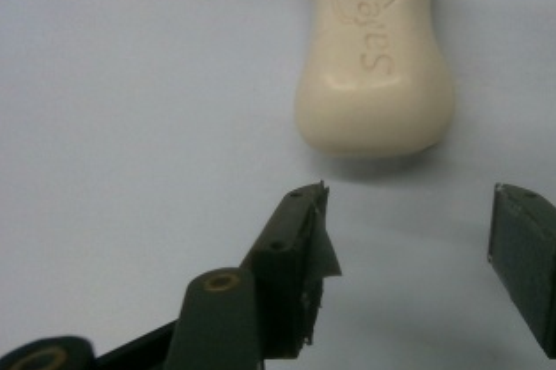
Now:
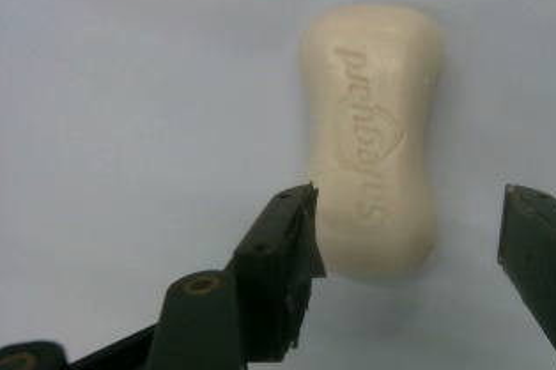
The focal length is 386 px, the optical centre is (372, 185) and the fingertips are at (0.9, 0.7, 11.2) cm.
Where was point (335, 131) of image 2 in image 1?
out of view
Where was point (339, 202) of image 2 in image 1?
[340, 56]
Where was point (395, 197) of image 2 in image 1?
[402, 46]
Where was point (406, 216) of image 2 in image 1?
[416, 67]
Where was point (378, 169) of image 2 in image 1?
[379, 19]
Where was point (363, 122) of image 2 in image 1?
out of view
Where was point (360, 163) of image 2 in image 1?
[360, 16]
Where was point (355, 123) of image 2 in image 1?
out of view
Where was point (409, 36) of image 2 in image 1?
out of view
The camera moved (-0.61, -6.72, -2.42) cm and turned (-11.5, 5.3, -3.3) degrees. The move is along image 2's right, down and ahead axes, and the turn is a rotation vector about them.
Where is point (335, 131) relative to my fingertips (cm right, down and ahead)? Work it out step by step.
In image 1: out of view, so can't triangulate
Estimated depth ~ 12.9 cm
Right of the camera = (x - centre x) * depth / focal length = (335 - 372) * 12.9 / 386 = -1.2 cm
Down from the camera = (y - centre y) * depth / focal length = (131 - 185) * 12.9 / 386 = -1.8 cm
From the fingertips = (right, down, depth) - fingertips = (-1.2, -1.8, 12.9) - (0.9, 0.7, 11.2) = (-2.1, -2.5, 1.7) cm
If I closed now, would that point be between the fingertips? no
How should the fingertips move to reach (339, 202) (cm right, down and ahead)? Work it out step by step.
In image 1: (340, 56)
Lens distortion: small
Corrected for the turn = (340, 56) rotated by (11.5, -5.3, 3.3) degrees = (309, -43)
Parallax in y = -43 - 202 = -245 px
Pixels from centre = -43 - 185 = -228 px
Depth = (focal length * move down - pixels from centre * move ahead) / parallax = (386 * (-6.72) - (-228) * (-2.42)) / (-245) = (-2593.92 - 551.76) / (-245) = -3145.68 / (-245) = 12.8 cm
Right of the camera = (x - centre x) * depth / focal length = (339 - 372) * 12.8 / 386 = -1.1 cm
Down from the camera = (y - centre y) * depth / focal length = (202 - 185) * 12.8 / 386 = 0.6 cm
From the fingertips = (right, down, depth) - fingertips = (-1.1, 0.6, 12.8) - (0.9, 0.7, 11.2) = (-2.0, -0.1, 1.6) cm
If I closed now, would that point be between the fingertips? no
